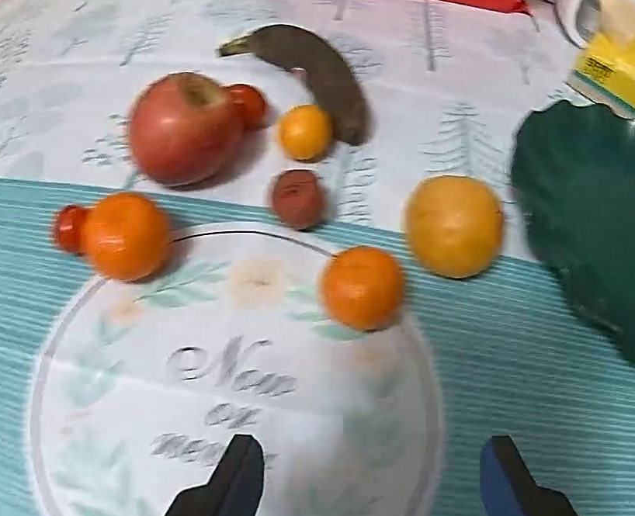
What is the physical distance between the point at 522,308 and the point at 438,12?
0.347 metres

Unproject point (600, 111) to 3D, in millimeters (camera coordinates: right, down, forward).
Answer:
(223, -128, 326)

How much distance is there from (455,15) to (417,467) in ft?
1.441

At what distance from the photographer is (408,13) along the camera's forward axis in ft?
1.405

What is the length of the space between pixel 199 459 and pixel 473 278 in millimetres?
169

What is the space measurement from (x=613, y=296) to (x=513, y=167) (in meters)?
0.100

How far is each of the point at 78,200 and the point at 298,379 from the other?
0.174m

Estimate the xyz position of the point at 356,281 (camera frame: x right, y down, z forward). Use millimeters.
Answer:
(17, 10, 209)

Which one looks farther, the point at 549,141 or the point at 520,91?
the point at 520,91

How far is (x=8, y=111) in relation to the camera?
0.317m

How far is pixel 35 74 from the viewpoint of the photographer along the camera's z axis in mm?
344

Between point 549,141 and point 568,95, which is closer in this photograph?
point 549,141

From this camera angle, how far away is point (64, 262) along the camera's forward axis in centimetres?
24.1

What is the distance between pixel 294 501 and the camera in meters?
0.182

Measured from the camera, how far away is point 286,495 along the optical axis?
18.3 centimetres

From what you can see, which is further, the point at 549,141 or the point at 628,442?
the point at 549,141

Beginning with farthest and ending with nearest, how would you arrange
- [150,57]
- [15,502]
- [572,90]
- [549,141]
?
[572,90], [150,57], [549,141], [15,502]

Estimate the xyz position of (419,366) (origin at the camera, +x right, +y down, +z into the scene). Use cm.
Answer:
(4.9, 5.2, 22.1)

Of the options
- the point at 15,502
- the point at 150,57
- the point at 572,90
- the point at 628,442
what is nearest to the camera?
the point at 15,502

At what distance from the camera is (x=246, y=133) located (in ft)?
0.993

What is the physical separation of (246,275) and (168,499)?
0.381 ft

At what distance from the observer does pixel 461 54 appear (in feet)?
1.282

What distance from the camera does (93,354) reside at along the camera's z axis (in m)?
0.212
